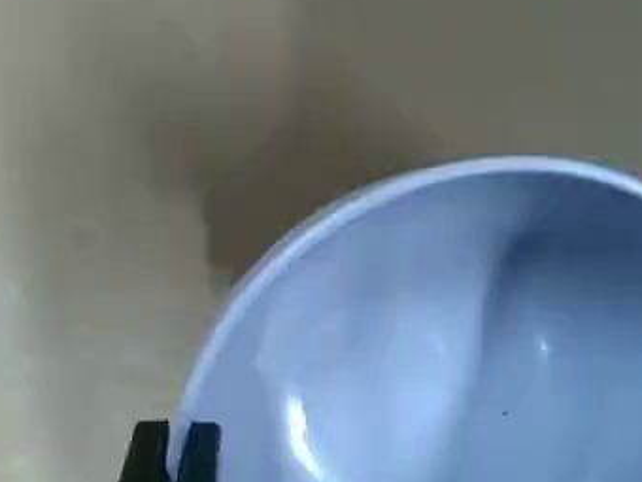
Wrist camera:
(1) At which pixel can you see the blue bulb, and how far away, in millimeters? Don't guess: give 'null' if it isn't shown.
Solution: null
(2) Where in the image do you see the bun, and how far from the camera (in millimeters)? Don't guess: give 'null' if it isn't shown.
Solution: null
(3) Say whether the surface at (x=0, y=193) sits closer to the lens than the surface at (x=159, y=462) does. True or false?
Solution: False.
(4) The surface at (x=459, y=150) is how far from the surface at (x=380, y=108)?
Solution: About 23 mm.
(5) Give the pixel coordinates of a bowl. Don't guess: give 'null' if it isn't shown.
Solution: (x=497, y=384)
